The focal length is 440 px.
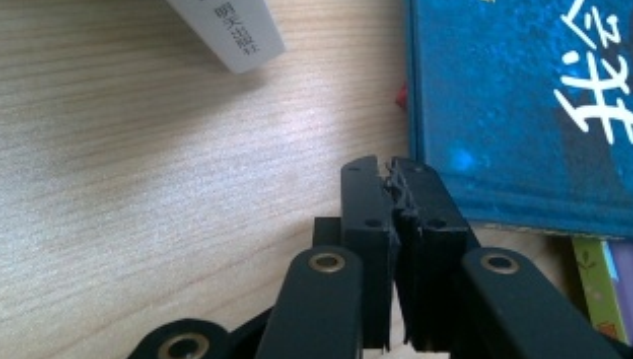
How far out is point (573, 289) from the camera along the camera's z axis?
13.9 centimetres

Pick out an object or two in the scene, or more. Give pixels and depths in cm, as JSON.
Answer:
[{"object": "blue book", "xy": [599, 76], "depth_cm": 14.1}]

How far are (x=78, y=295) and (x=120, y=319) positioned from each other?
0.034 feet

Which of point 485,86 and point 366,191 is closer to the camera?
point 366,191

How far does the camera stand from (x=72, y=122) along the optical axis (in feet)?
0.35

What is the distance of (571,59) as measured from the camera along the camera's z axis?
0.14 metres

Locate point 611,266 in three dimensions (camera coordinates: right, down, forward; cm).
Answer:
(8.5, 2.5, 12.1)

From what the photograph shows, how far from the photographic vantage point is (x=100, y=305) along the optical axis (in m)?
0.10

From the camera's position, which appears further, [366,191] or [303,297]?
[366,191]

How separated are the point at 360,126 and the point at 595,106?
7.6 centimetres

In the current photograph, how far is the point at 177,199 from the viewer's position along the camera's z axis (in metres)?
0.11

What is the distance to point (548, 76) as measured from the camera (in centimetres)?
13.3

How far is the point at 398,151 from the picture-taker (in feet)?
0.44

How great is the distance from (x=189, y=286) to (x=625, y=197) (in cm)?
12.2

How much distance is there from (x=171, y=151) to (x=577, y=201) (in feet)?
0.35

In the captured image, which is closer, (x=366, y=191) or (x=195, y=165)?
(x=366, y=191)

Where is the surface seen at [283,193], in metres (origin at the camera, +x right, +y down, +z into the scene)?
(-0.009, 0.004, 0.119)

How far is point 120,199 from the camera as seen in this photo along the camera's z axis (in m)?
0.11
